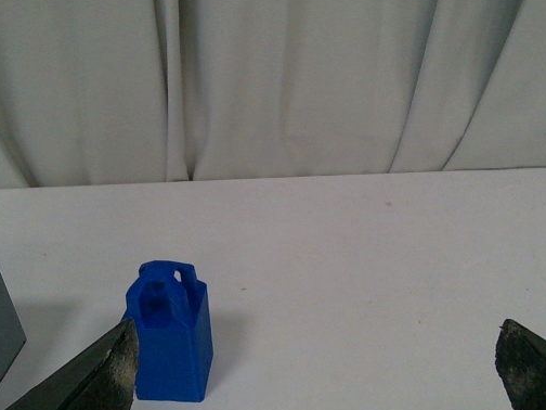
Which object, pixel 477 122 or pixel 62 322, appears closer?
pixel 62 322

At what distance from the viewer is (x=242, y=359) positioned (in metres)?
0.319

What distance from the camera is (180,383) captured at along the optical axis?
0.276 metres

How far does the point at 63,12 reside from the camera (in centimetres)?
46.7

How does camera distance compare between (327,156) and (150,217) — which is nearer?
(150,217)

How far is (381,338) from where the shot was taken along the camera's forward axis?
341 millimetres

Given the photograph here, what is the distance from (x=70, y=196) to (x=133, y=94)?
0.550 ft

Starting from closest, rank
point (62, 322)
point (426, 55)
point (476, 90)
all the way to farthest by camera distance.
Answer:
1. point (62, 322)
2. point (426, 55)
3. point (476, 90)

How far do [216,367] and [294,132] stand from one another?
352 millimetres

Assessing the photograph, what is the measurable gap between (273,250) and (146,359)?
211 millimetres

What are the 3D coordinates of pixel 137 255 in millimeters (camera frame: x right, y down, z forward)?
(-142, 53, 447)

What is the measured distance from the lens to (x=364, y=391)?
29.5cm

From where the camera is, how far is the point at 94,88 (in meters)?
0.512

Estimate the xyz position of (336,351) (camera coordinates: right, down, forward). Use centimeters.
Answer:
(4.9, 11.4, 32.7)

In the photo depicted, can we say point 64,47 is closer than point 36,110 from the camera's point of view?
Yes

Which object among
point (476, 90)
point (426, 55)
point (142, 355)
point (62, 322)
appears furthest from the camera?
point (476, 90)

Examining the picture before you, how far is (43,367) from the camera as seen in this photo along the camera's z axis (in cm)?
31.0

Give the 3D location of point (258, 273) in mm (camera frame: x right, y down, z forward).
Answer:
(-14, 68, 420)

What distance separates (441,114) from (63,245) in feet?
1.633

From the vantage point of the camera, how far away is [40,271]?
0.421 meters

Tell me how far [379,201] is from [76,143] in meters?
0.398

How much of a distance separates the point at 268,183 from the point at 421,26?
27.3 cm

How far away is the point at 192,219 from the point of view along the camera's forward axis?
0.513 metres
